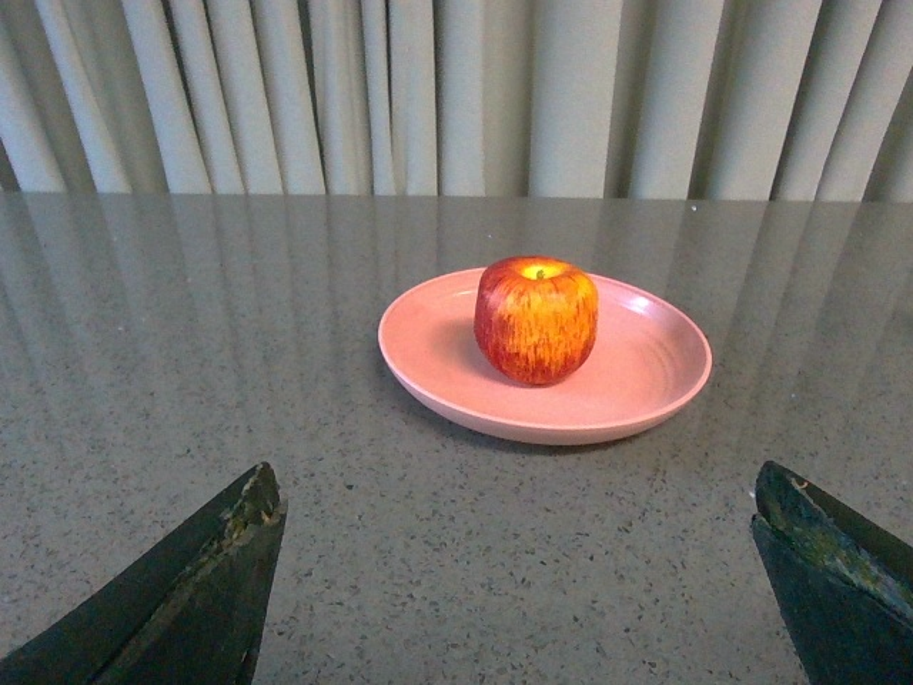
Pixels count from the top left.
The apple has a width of 0.065 m.
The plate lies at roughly 0.329 m from the camera.
